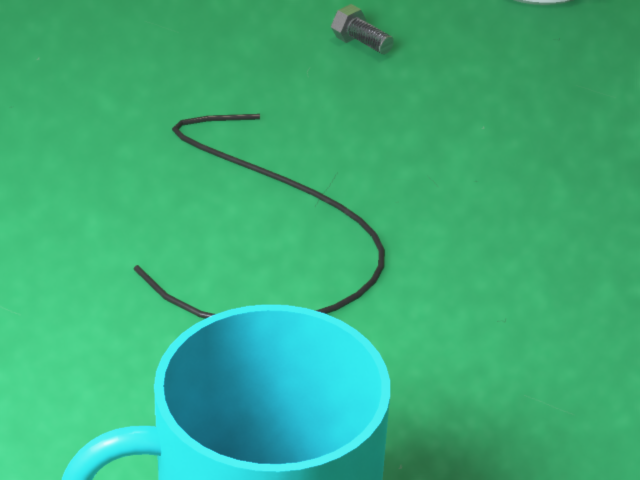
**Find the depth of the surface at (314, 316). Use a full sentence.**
The surface at (314, 316) is at a depth of 56.9cm.

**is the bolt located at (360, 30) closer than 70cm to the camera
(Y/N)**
N

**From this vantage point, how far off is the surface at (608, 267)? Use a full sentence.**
Along the camera's viewing axis, the surface at (608, 267) is 76.1cm out.

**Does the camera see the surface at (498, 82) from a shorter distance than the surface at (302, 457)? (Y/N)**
N

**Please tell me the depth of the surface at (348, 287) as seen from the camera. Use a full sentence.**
The range from the camera to the surface at (348, 287) is 74.3cm.

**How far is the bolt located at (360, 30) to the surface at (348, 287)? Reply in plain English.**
Straight-line distance, the bolt located at (360, 30) to the surface at (348, 287): 21.3cm.

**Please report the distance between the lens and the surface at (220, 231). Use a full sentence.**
The distance from the camera to the surface at (220, 231) is 77.2cm.

